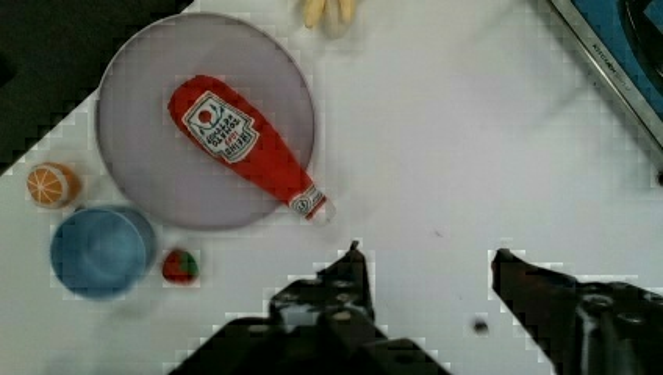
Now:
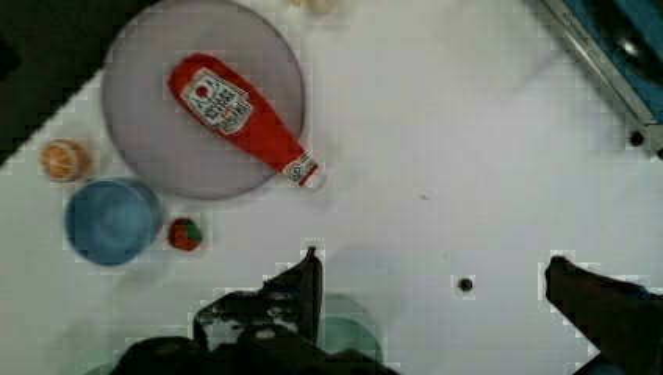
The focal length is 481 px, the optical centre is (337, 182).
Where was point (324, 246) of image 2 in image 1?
hidden
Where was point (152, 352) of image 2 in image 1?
on the gripper
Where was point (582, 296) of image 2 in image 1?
on the gripper
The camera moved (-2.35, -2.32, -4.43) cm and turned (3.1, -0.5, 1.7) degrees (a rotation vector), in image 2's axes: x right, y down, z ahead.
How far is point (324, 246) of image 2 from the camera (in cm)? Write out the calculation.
In image 1: hidden, so can't triangulate
Estimated depth ~ 56.5 cm
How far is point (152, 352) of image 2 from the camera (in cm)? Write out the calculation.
In image 1: it moves with the camera, so can't triangulate
Estimated depth ~ 9.6 cm
